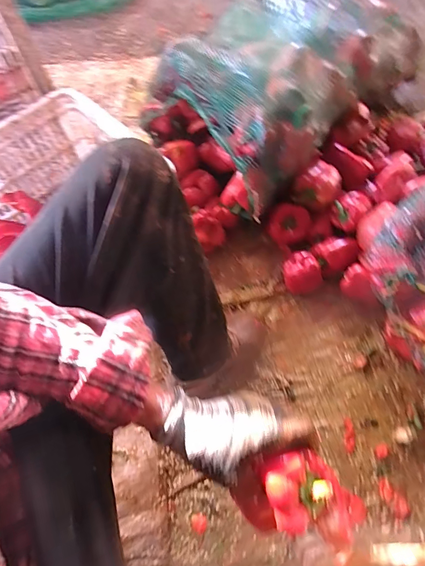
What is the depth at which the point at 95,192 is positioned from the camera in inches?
14.91

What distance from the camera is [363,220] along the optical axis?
820 mm

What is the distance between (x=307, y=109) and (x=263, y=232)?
0.301 meters

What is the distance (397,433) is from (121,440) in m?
0.542

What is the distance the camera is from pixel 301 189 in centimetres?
88.3

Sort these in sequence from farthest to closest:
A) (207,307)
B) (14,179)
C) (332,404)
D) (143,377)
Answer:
(14,179) > (332,404) > (207,307) > (143,377)

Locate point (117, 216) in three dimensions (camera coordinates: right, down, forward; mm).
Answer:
(-96, -68, 376)

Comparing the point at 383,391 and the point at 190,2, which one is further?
the point at 190,2

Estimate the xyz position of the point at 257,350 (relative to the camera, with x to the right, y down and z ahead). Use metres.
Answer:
(0.096, 0.145, 0.788)

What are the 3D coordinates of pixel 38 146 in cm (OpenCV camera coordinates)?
(-38.7, -30.4, 82.3)

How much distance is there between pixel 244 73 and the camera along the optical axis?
0.842 m

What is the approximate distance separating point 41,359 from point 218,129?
70.2 cm

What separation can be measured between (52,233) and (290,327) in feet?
1.942

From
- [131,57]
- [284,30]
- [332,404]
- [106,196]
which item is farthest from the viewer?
[131,57]

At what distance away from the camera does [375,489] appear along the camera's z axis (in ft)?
2.236

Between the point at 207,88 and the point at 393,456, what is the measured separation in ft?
2.851

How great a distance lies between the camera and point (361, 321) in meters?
0.826

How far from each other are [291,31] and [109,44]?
0.820 metres

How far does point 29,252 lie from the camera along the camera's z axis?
1.207ft

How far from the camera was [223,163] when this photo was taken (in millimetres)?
888

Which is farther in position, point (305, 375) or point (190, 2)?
point (190, 2)

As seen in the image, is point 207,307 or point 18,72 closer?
point 207,307

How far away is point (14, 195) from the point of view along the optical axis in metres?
0.801
